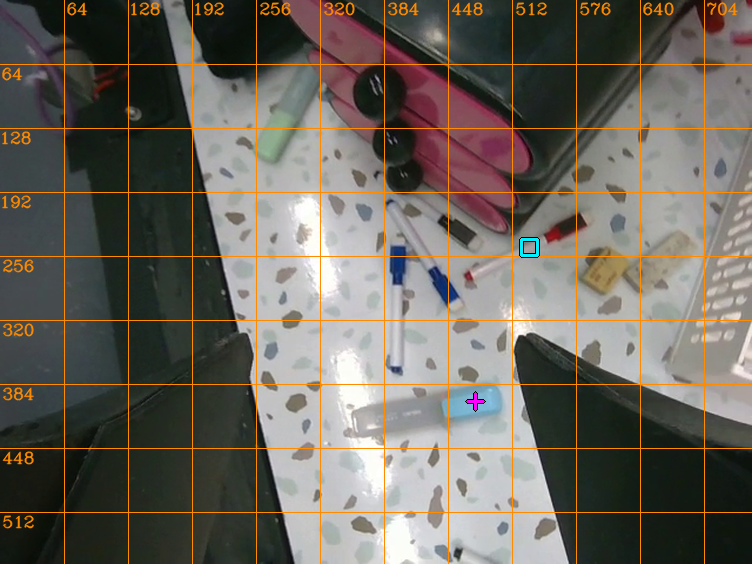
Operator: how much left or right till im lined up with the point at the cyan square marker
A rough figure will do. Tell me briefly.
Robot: From here, 12 cm to the right.
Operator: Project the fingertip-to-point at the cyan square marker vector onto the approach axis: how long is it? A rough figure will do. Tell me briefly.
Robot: 19 cm along the approach axis.
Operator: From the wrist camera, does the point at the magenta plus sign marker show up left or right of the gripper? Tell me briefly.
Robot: Easy: right.
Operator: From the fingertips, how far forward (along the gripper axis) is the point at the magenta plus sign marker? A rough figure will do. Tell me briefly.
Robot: Still 8 cm.
